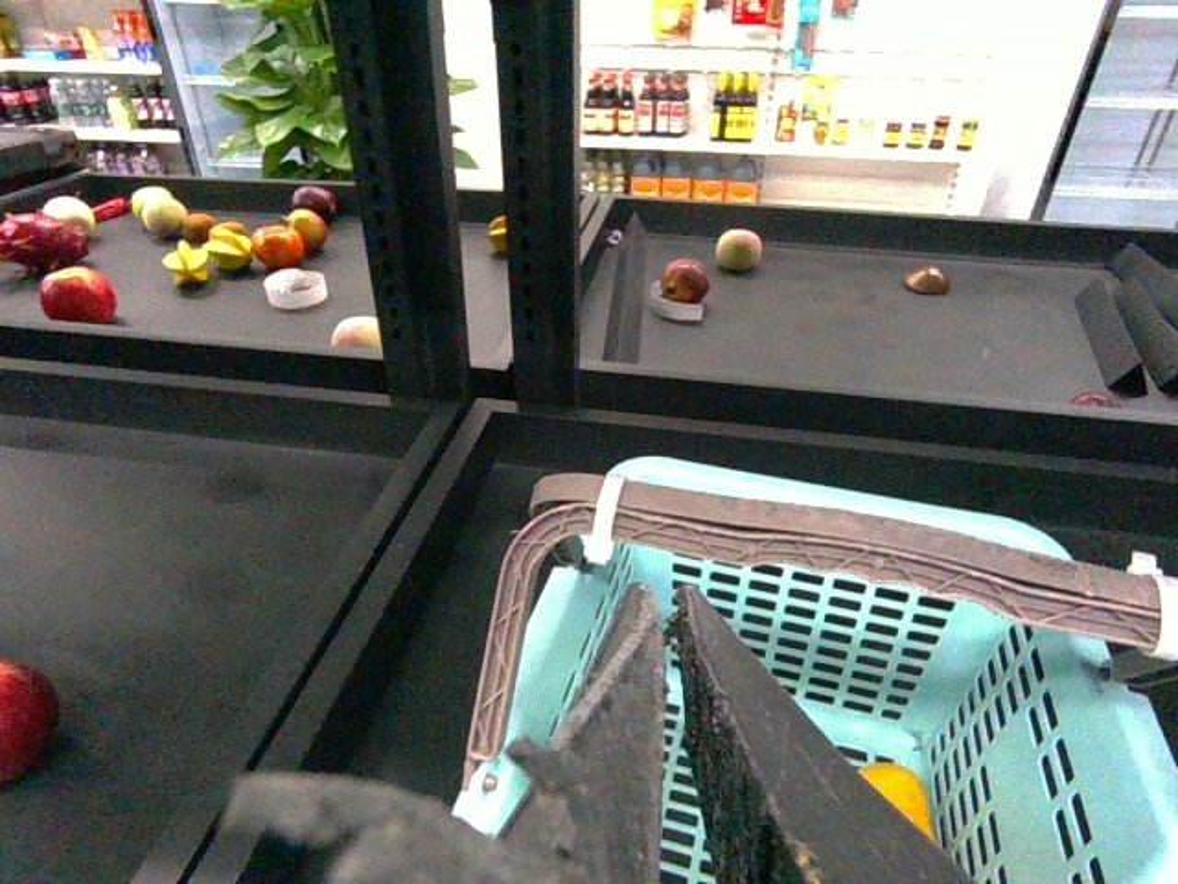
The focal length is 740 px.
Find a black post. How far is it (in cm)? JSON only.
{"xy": [391, 50], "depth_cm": 65.0}
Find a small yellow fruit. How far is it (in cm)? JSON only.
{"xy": [897, 781], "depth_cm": 45.2}
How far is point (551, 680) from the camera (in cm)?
36.1
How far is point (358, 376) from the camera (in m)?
0.89
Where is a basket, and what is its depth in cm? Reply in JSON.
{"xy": [1044, 765], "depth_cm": 36.4}
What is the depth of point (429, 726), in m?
0.53
